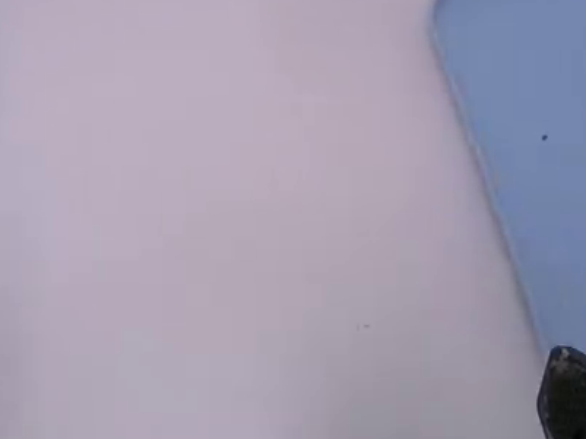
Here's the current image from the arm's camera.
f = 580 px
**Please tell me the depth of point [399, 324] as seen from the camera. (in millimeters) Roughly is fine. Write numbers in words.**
Three hundred twelve millimetres.

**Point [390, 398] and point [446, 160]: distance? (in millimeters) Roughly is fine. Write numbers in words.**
One hundred thirty-four millimetres.

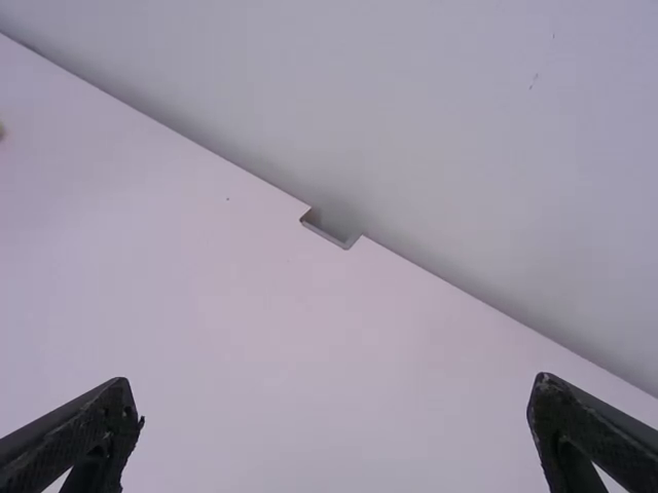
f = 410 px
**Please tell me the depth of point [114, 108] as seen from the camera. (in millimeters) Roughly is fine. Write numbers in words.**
Five hundred twenty-nine millimetres.

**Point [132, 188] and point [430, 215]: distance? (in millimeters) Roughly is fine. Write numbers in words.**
Three hundred eighteen millimetres.

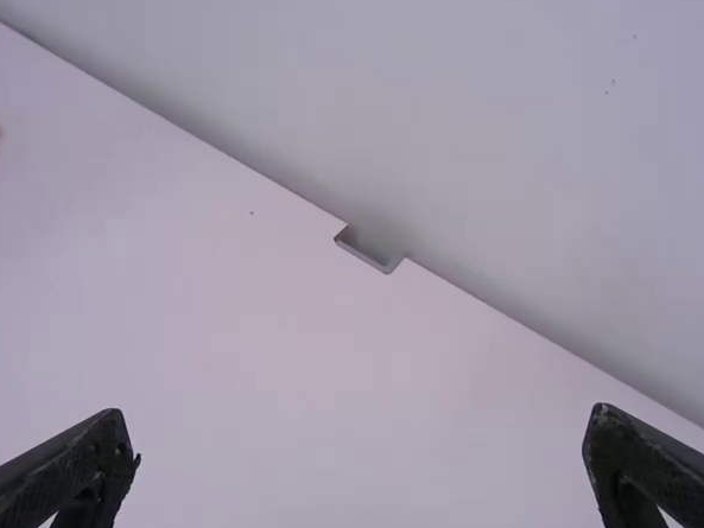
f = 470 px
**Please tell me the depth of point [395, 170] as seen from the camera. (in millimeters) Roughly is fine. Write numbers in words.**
Four hundred twenty-three millimetres.

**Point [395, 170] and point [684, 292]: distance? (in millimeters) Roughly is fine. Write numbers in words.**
Two hundred forty-six millimetres.

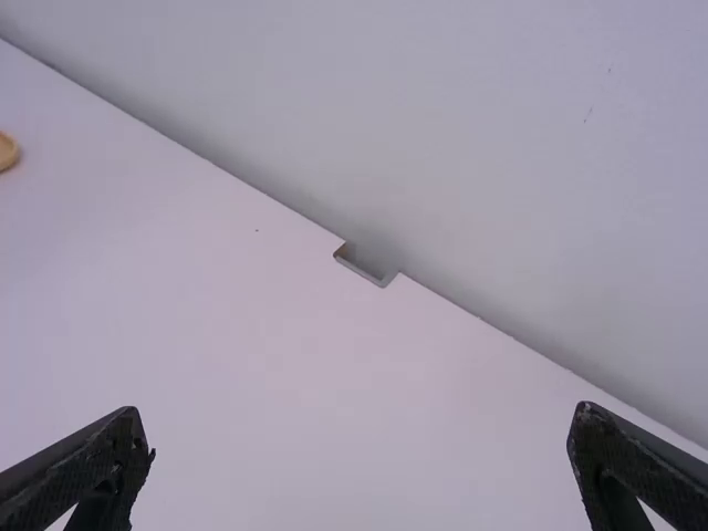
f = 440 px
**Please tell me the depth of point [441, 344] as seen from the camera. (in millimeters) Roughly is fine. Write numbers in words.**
Three hundred ninety-one millimetres.

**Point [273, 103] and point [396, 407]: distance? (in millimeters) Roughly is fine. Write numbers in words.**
Three hundred twenty-two millimetres.

